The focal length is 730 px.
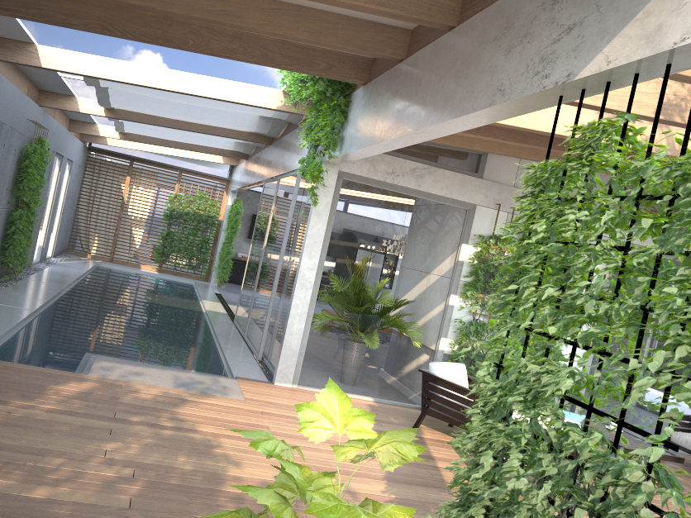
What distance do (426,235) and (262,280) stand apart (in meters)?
3.33

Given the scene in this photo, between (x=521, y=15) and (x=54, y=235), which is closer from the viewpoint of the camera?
(x=521, y=15)

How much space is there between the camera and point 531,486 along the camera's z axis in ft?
10.3

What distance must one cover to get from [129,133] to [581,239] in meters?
15.8

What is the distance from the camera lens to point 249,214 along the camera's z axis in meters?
23.6

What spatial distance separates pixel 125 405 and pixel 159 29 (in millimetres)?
3463

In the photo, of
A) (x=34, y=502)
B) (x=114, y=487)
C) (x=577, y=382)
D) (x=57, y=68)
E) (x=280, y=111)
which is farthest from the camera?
(x=280, y=111)

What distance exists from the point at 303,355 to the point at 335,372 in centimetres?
46

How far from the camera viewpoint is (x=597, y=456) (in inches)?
109

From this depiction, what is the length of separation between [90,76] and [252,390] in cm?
449

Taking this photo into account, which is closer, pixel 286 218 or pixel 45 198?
pixel 286 218

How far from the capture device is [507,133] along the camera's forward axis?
7.71 metres

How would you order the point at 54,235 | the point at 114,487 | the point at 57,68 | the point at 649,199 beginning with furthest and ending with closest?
the point at 54,235 > the point at 57,68 > the point at 114,487 > the point at 649,199

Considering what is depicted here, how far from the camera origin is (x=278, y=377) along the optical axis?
869cm

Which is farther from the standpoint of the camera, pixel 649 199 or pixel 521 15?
pixel 521 15

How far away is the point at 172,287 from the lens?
1828 cm

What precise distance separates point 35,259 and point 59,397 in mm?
10951

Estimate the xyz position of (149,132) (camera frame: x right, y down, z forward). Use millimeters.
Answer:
(-4403, -2835, 16419)

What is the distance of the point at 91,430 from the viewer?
17.9 feet

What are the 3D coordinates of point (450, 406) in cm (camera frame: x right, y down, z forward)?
(110, 156, 771)

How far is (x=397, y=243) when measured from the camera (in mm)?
8998

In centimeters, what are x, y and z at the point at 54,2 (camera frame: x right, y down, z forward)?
(-263, -232, 662)

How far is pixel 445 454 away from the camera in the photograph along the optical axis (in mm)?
7137
